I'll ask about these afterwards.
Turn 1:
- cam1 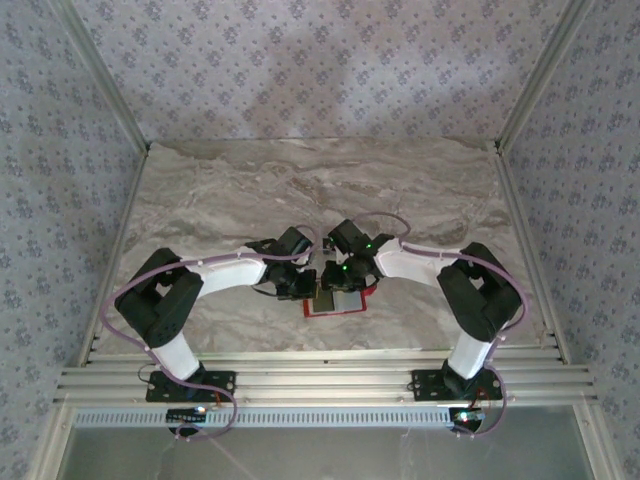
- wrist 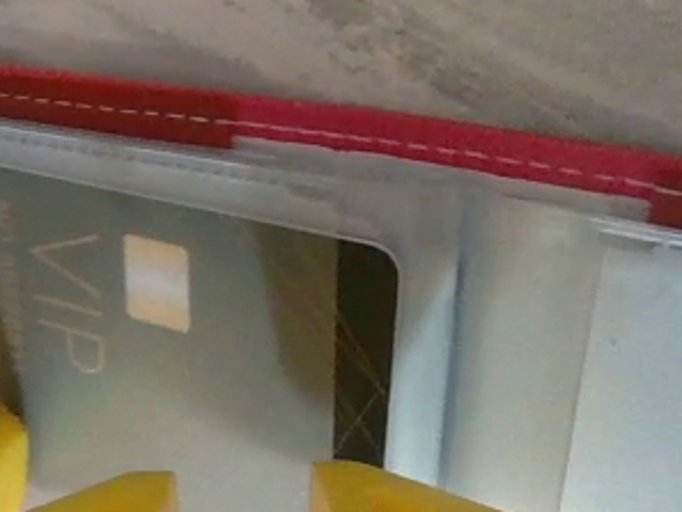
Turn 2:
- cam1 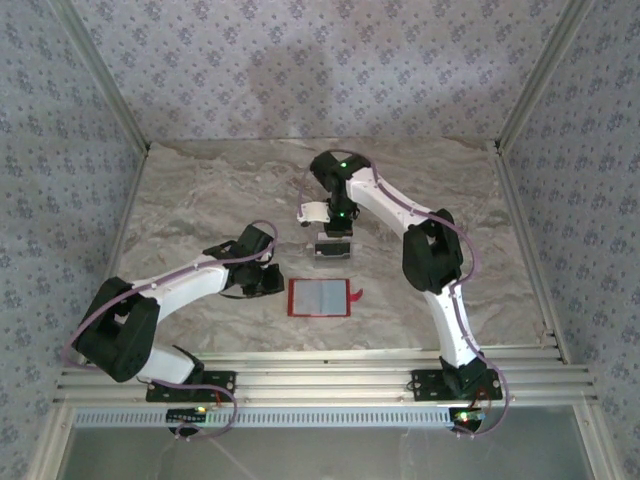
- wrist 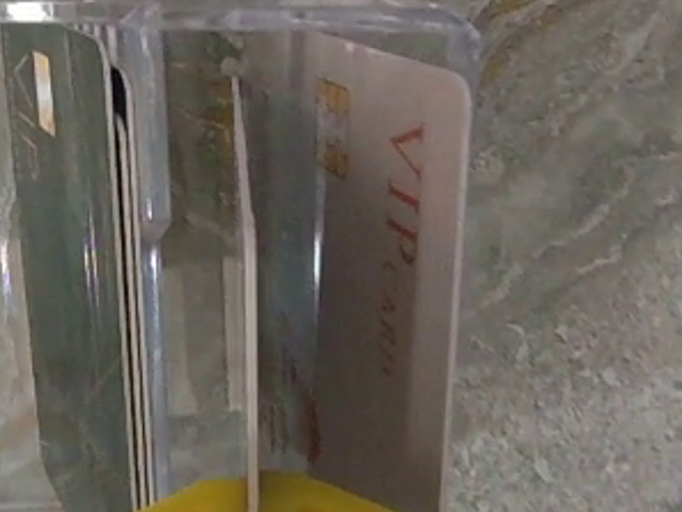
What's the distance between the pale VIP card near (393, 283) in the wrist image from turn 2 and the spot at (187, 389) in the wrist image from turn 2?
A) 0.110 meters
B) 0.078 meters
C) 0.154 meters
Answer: B) 0.078 meters
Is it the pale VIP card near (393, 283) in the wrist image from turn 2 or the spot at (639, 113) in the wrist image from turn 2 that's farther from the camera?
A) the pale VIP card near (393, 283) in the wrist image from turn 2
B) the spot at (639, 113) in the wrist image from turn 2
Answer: B) the spot at (639, 113) in the wrist image from turn 2
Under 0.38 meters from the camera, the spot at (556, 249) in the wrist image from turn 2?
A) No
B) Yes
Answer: B) Yes
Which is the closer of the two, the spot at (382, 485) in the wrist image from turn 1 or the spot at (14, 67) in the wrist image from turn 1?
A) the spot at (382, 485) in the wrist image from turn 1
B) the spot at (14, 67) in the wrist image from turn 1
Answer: A) the spot at (382, 485) in the wrist image from turn 1
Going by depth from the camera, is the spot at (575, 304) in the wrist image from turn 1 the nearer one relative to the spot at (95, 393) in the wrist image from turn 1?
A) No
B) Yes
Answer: B) Yes
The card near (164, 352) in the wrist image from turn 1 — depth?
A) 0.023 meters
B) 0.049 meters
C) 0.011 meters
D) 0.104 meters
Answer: D) 0.104 meters
